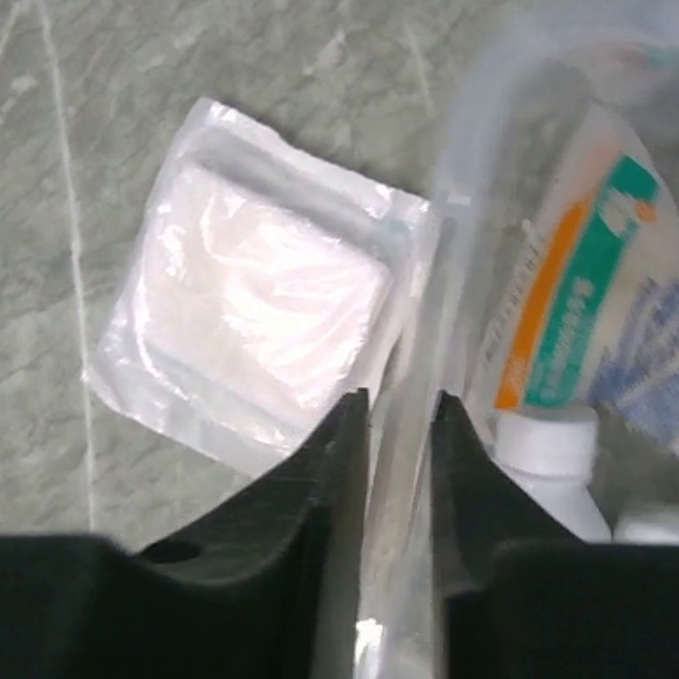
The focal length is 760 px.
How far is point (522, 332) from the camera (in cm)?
20.6
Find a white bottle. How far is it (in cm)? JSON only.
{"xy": [547, 435], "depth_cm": 20.7}
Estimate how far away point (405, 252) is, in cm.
23.7
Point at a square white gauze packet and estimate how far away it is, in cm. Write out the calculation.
Position in the image: (253, 327)
Edges: (191, 446), (323, 161)
Size in the image = √((323 − 191)² + (446 − 161)²) = 314 px
Physical size ≈ 10.9 cm
Depth = focal length × physical size / size in the image = 760 × 10.9 / 314 = 26.4 cm
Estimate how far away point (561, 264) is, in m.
0.201
